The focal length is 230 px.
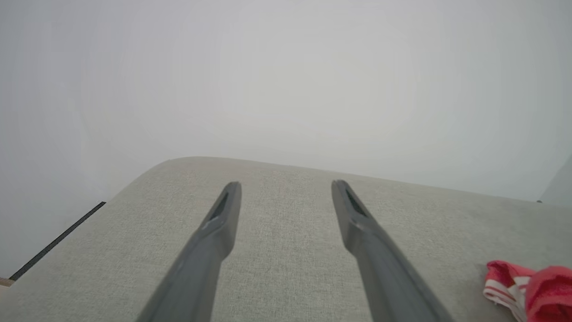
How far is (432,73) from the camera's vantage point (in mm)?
507

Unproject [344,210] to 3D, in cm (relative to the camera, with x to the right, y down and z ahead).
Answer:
(2.2, 1.9, 8.7)

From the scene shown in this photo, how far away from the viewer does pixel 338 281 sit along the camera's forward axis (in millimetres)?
238

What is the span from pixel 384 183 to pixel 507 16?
43.3cm

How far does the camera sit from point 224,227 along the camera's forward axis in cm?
8.0

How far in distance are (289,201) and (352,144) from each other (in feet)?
1.06

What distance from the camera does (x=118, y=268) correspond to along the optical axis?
0.24m

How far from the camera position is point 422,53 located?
48.7 centimetres

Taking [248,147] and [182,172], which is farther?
[248,147]

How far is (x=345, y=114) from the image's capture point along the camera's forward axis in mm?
571

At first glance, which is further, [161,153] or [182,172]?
[161,153]

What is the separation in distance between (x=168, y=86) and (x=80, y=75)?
0.821ft

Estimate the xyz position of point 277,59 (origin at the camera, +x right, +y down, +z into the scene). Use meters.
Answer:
(-0.019, -0.235, 0.518)

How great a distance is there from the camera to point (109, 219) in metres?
0.31

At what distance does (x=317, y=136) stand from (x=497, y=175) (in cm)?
52.1

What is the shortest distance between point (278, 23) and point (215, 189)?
0.37m

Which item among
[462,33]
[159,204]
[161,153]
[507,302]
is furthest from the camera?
[161,153]

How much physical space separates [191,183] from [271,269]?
0.22 meters

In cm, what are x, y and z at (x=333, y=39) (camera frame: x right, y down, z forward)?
(10.4, -26.6, 48.6)

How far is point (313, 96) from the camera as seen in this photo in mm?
556

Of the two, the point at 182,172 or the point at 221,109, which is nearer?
the point at 182,172

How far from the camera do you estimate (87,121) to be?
65.0 centimetres

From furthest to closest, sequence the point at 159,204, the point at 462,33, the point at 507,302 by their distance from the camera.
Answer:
the point at 462,33 > the point at 159,204 > the point at 507,302
